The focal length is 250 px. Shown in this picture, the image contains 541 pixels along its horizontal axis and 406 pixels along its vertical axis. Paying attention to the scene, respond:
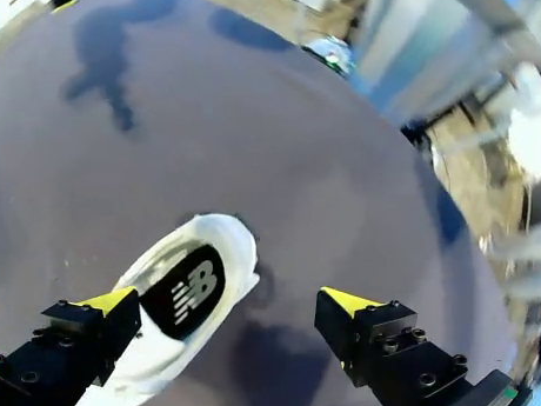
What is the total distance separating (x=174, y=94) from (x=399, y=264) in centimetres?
36.6

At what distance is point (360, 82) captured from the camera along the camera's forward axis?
0.651m

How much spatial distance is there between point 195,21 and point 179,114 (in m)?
0.211

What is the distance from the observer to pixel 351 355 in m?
0.079

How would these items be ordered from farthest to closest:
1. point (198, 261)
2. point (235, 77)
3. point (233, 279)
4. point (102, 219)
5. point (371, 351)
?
1. point (235, 77)
2. point (102, 219)
3. point (198, 261)
4. point (233, 279)
5. point (371, 351)

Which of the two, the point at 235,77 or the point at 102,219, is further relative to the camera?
the point at 235,77

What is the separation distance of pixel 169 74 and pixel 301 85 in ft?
0.614

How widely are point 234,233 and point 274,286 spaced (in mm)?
122

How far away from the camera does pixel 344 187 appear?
11.68 inches

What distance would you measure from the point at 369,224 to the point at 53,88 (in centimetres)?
51.3

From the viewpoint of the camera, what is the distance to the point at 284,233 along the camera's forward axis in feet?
0.879

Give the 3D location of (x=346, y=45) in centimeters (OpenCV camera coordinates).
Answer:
(36.0, -67.4, 89.6)

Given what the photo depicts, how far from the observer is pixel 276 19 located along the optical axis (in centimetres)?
142.9

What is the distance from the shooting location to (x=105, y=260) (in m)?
0.221

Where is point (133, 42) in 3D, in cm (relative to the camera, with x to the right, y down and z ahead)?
(-21.3, -26.6, 30.0)

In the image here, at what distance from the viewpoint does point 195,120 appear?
0.282 m

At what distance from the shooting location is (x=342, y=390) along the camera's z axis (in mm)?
234

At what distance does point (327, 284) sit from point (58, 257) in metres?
0.314

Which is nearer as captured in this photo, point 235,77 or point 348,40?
point 235,77

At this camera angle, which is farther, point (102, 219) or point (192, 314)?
point (102, 219)

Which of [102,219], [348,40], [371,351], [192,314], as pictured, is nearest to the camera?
[371,351]

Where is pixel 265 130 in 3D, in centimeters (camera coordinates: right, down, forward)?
(-0.5, -8.9, 29.6)

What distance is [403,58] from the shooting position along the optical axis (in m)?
0.461
